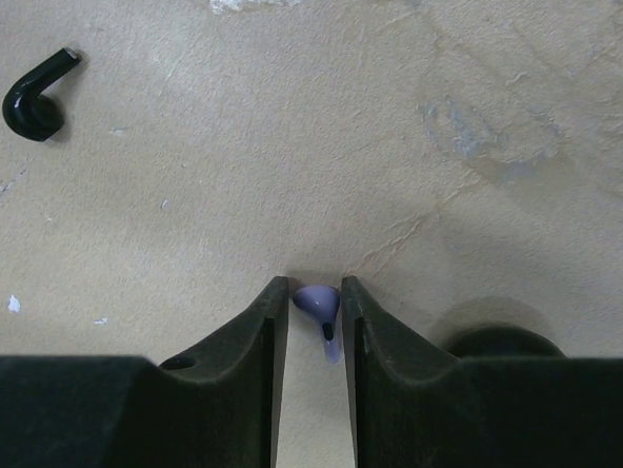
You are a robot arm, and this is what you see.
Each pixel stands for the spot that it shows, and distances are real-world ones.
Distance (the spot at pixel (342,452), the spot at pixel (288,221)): 0.104 m
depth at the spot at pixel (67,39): 0.137 m
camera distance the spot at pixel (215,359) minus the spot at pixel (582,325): -0.071 m
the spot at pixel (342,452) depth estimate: 0.174 m
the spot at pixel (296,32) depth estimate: 0.129 m
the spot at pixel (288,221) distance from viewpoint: 0.147 m
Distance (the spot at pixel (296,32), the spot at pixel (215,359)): 0.102 m
